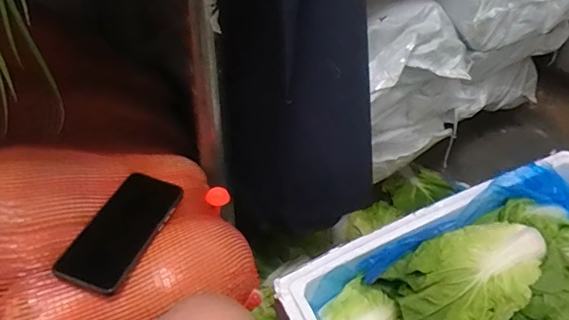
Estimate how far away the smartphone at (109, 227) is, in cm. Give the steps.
Opposite edges: (158, 179), (78, 287)
Physical size across the line of sight ≈ 16.2 cm
Size in the image = √((158 − 78)² + (287 − 179)²) = 134 px
Focal length ≈ 480 px
Depth = focal length × physical size ÷ size in the image = 480 × 16.2 ÷ 134 = 58.0 cm
